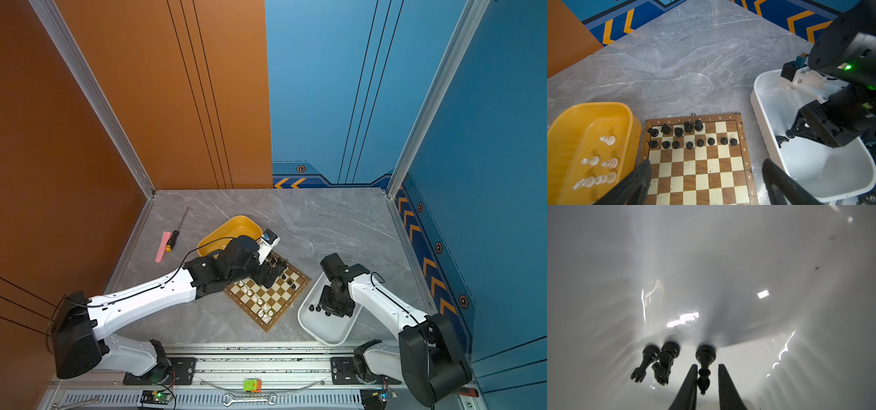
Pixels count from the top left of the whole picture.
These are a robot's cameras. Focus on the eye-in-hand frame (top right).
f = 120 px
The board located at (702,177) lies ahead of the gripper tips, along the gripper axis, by 0.084 m.
